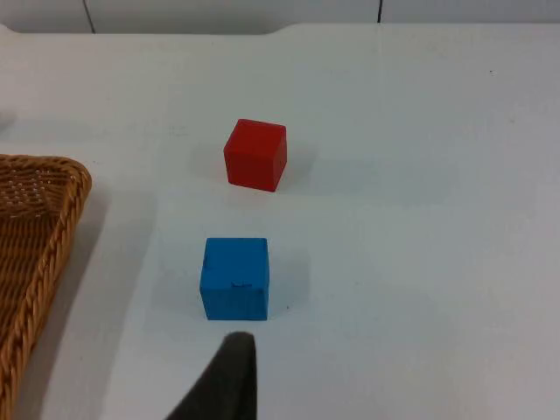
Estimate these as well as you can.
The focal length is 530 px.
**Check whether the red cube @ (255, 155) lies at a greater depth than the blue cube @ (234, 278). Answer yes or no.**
yes

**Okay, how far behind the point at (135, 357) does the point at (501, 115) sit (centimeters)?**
17.3

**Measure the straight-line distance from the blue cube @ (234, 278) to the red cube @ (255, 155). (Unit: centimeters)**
14.0

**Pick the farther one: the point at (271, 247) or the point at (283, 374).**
point at (271, 247)

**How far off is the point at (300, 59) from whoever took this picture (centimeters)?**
67.5

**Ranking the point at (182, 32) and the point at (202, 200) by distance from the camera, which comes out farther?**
point at (182, 32)

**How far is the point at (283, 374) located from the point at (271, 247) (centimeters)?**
12.2

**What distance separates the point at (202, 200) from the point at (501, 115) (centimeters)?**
34.1

